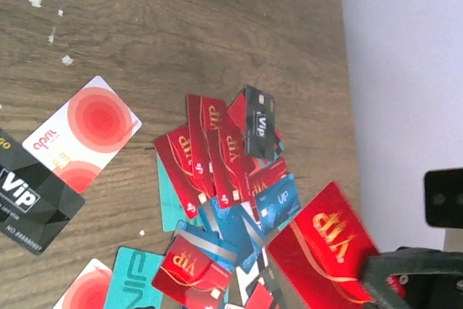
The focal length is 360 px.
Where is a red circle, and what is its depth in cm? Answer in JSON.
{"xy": [99, 118], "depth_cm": 29.3}
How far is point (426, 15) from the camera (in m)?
0.592
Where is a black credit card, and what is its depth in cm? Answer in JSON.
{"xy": [10, 189], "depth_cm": 24.4}
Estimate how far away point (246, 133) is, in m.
0.423
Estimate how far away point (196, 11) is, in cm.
37.5
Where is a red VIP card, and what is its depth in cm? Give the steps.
Position in the image: (190, 277)
Edge pixels: (178, 301), (207, 256)
Span in the image = sqrt((207 - 178)^2 + (301 - 256)^2) = 54 px
True span ≈ 5.3 cm
Distance = focal length * true span / span in the image = 360 * 5.3 / 54 = 35.3 cm
